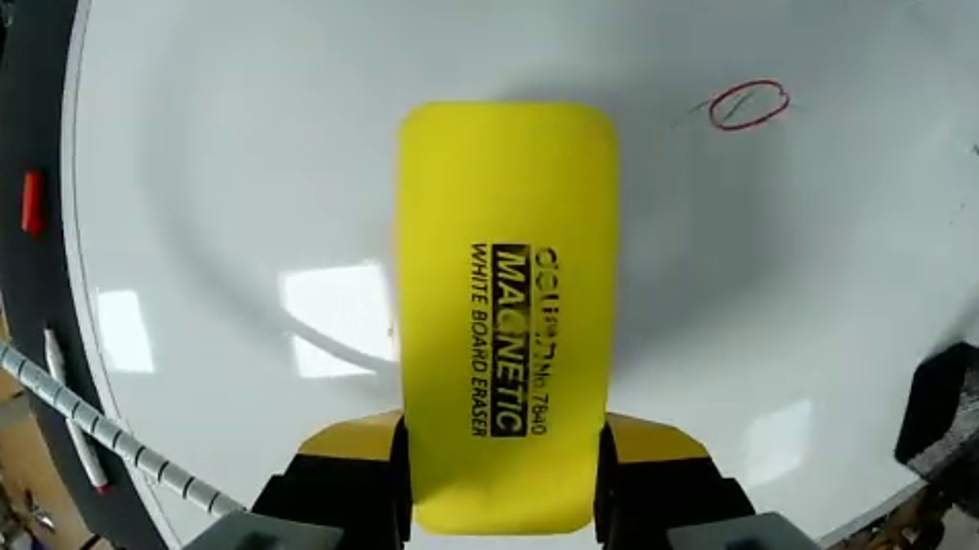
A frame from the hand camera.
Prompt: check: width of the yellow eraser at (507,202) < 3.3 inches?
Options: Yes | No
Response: Yes

